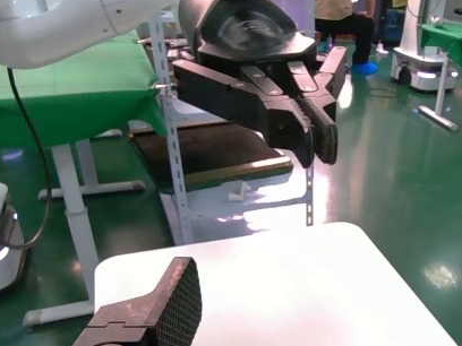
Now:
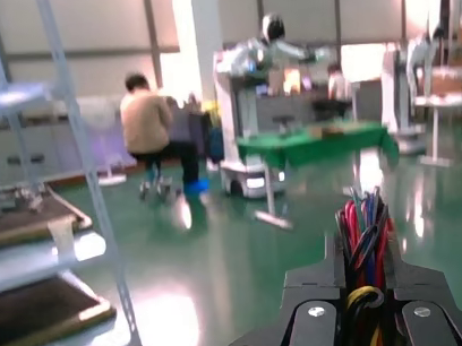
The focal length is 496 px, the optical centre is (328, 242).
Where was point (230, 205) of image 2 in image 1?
[394, 93]
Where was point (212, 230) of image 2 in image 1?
[367, 114]
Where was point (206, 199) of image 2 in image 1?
[371, 82]
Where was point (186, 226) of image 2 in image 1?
[345, 105]
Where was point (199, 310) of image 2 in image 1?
[353, 186]
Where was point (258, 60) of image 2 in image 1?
out of view
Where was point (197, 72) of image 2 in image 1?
out of view
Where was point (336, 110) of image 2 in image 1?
out of view
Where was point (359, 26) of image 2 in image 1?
out of view
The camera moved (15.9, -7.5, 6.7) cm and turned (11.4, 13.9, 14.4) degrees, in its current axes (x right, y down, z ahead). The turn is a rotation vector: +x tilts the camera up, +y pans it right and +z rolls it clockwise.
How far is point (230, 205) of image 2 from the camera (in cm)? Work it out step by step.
Match in image 1: (394, 93)
Lens distortion: small
Corrected for the turn = (394, 93) rotated by (-11.4, -13.9, -14.4) degrees = (248, 198)
Parallax in x = 248 - 230 = 18 px
Pixels from centre = 248 - 328 = -80 px
Depth = (focal length × move right - pixels from centre × move ahead) / parallax = (496 × 15.9 - (-80) × 6.7) / 18 = (7886.4 - (-536)) / 18 = 8422.4 / 18 = 467.9 cm
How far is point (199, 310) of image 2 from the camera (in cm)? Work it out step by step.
Match in image 1: (353, 186)
Lens distortion: small
Corrected for the turn = (353, 186) rotated by (-11.4, -13.9, -14.4) degrees = (230, 295)
Parallax in x = 230 - 199 = 31 px
Pixels from centre = 230 - 328 = -98 px
Depth = (focal length × move right - pixels from centre × move ahead) / parallax = (496 × 15.9 - (-98) × 6.7) / 31 = (7886.4 - (-656.6)) / 31 = 8543 / 31 = 275.6 cm
